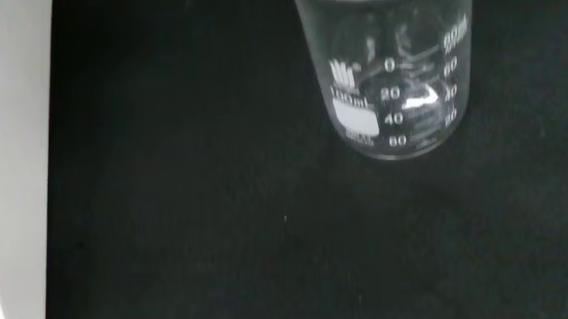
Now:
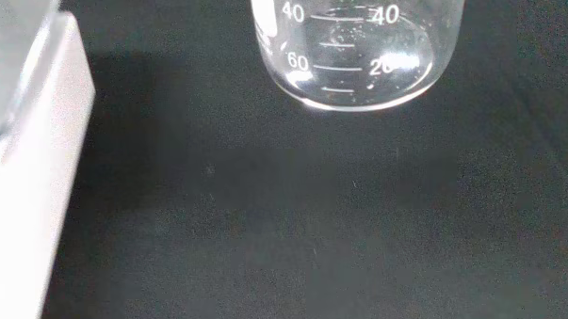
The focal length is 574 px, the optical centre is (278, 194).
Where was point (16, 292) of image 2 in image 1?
[8, 179]
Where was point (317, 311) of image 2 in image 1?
[324, 120]
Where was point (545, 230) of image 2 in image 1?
out of view
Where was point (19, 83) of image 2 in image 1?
out of view
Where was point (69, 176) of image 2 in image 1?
[43, 51]
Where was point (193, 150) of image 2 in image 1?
out of view
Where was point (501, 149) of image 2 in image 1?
out of view
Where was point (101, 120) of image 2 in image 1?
out of view
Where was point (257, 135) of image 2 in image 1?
out of view
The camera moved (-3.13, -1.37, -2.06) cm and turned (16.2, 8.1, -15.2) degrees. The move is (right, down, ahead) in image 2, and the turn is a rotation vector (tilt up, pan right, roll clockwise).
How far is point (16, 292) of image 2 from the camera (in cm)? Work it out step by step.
Match in image 1: (8, 179)
Lens distortion: small
Without the rotation = (8, 179) rotated by (-16.2, -8.1, 15.2) degrees = (-111, 258)
Shift in x = -111 - 16 = -127 px
Pixels from centre = -111 - 278 = -389 px
Depth = (focal length · move right - pixels from centre · move ahead) / shift = (574 · (-3.13) - (-389) · (-2.06)) / (-127) = (-1796.62 - 801.34) / (-127) = -2597.96 / (-127) = 20.5 cm
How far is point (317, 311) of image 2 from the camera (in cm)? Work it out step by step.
Match in image 1: (324, 120)
Lens distortion: small
Without the rotation = (324, 120) rotated by (-16.2, -8.1, 15.2) degrees = (239, 286)
Shift in x = 239 - 317 = -78 px
Pixels from centre = 239 - 278 = -39 px
Depth = (focal length · move right - pixels from centre · move ahead) / shift = (574 · (-3.13) - (-39) · (-2.06)) / (-78) = (-1796.62 - 80.34) / (-78) = -1876.96 / (-78) = 24.1 cm
